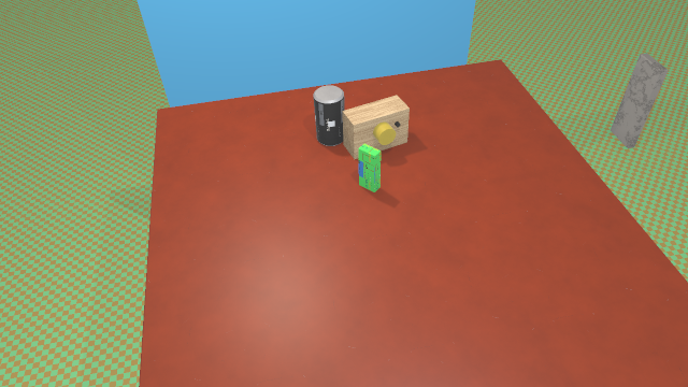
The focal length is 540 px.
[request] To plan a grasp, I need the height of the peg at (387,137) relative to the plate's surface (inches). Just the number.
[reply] 1
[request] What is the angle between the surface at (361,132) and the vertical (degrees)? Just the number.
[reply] 0
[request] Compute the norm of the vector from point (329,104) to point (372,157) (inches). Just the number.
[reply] 7
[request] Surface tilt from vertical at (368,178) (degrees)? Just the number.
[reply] 0
